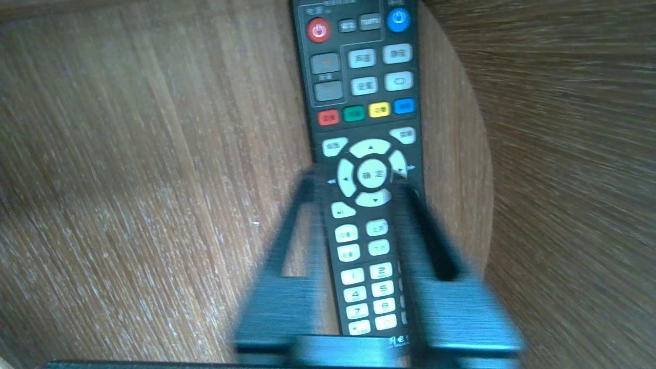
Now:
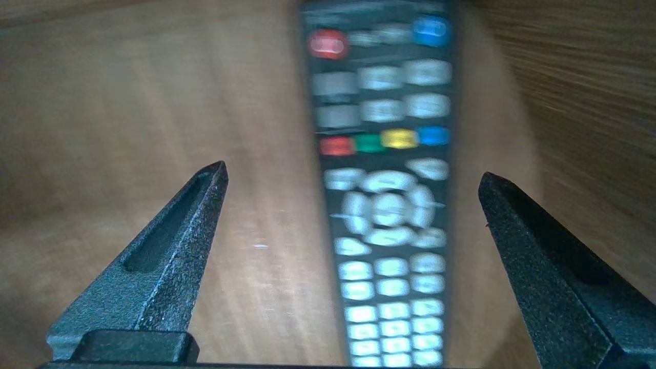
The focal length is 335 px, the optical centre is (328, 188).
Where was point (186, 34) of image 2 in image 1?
[191, 26]
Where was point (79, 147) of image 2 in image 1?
[82, 133]
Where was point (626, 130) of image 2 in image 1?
[546, 80]
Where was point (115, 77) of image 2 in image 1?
[123, 64]
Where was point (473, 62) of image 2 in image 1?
[430, 51]
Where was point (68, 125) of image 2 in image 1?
[73, 111]
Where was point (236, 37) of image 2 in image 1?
[235, 29]
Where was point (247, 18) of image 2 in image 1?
[245, 13]
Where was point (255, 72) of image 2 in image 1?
[251, 59]
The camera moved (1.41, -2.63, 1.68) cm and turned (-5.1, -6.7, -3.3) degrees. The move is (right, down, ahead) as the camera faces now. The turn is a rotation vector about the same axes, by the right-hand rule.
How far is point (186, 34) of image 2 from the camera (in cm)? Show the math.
In image 1: (191, 26)
Lens distortion: small
Without the rotation = (191, 26) rotated by (5.1, 6.7, 3.3) degrees = (240, -12)
Disparity in x = 240 - 186 = 54 px
Pixels from centre = 240 - 328 = -88 px
Depth = (focal length × move right - pixels from centre × move ahead) / disparity = (335 × 1.41 - (-88) × 1.68) / 54 = (472.35 - (-147.84)) / 54 = 620.19 / 54 = 11.5 cm
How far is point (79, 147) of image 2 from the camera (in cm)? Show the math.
In image 1: (82, 133)
Lens distortion: small
Without the rotation = (82, 133) rotated by (5.1, 6.7, 3.3) degrees = (138, 95)
Disparity in x = 138 - 79 = 59 px
Pixels from centre = 138 - 328 = -190 px
Depth = (focal length × move right - pixels from centre × move ahead) / disparity = (335 × 1.41 - (-190) × 1.68) / 59 = (472.35 - (-319.2)) / 59 = 791.55 / 59 = 13.4 cm
